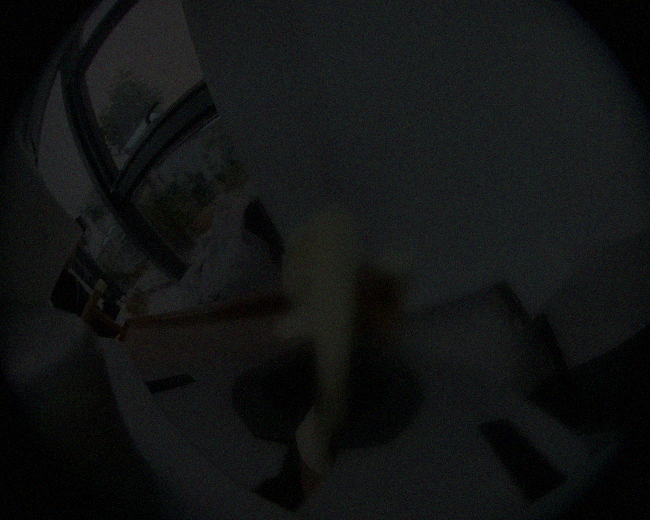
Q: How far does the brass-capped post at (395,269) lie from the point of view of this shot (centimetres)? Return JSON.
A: {"result_cm": 8.9}
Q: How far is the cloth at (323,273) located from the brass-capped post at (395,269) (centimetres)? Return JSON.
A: {"result_cm": 4.4}
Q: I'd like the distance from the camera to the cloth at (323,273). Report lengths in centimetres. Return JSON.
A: {"result_cm": 9.0}
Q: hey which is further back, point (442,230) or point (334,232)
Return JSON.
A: {"result": "point (442,230)"}
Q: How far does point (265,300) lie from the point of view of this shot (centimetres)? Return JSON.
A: {"result_cm": 14.5}
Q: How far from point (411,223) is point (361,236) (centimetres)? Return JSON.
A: {"result_cm": 11.7}
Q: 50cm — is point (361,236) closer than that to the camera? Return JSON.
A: {"result": true}
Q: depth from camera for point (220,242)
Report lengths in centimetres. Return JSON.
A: {"result_cm": 32.6}
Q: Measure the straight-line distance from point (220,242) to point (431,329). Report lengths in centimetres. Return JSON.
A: {"result_cm": 90.9}
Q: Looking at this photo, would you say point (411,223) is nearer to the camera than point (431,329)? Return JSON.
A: {"result": true}
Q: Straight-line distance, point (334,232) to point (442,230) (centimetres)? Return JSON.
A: {"result_cm": 36.5}
